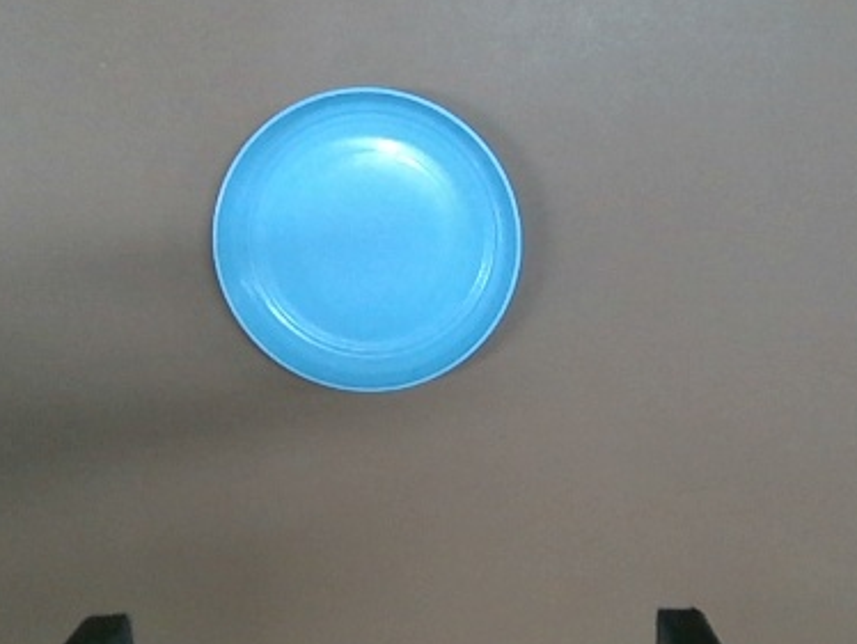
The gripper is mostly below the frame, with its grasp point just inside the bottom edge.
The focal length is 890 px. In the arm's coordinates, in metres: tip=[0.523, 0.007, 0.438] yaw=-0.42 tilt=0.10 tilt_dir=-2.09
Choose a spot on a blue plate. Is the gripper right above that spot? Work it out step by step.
Blue plate: at (367, 230)
Where the gripper would land: (439, 249)
Offset right in the picture ≈ -0.046 m
Offset up in the picture ≈ 0.013 m
Picture right, in the arm's axes = (cos(yaw), sin(yaw)) = (cos(-0.42), sin(-0.42)) = (0.913, -0.408)
Picture up, in the arm's axes = (-sin(yaw), cos(yaw)) = (0.408, 0.913)
Move = offset right * picture right + offset up * picture up = -0.046 * (0.913, -0.408) + 0.013 * (0.408, 0.913) = (-0.037, 0.031) m
Target = tip + move = (0.523, 0.007) + (-0.037, 0.031) = (0.486, 0.038) m
Distance to move = sqrt((-0.037)^2 + 0.031^2) = 0.048 m
Lined up (within 0.02 m)? 0.048 >= 0.02, so no
